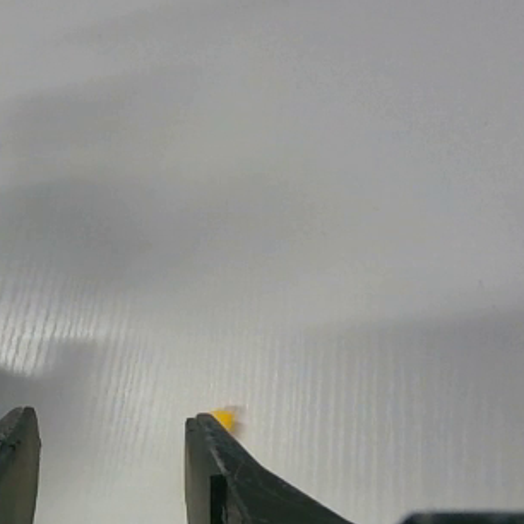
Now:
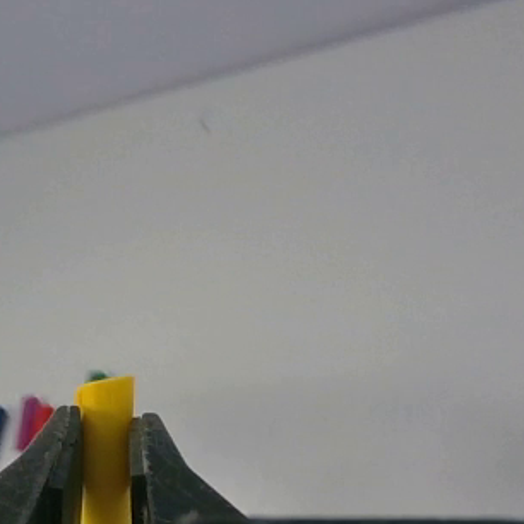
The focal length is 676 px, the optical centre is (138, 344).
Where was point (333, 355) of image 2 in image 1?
[208, 143]
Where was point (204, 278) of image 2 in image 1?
[60, 61]
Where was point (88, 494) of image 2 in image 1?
moved
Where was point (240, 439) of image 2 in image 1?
[114, 237]
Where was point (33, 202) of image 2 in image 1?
out of view
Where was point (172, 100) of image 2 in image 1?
out of view
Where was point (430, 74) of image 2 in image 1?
out of view
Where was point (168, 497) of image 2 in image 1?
on the gripper
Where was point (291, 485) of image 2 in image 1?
[172, 280]
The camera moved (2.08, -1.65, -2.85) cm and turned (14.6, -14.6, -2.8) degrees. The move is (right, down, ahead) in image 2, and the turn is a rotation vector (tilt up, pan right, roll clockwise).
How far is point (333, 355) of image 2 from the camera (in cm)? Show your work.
In image 1: (208, 143)
Lens distortion: small
Without the rotation = (208, 143) rotated by (-14.6, 14.6, 2.8) degrees = (391, 323)
Shift in x = 391 - 333 = 58 px
Pixels from centre = 391 - 138 = 253 px
Depth = (focal length × move right - pixels from centre × move ahead) / shift = (676 × 2.08 - 253 × (-2.85)) / 58 = (1406.08 - (-721.05)) / 58 = 2127.13 / 58 = 36.7 cm
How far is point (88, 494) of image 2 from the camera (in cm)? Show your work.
In image 1: it moved, so can't triangulate
Depth ≈ 14.6 cm
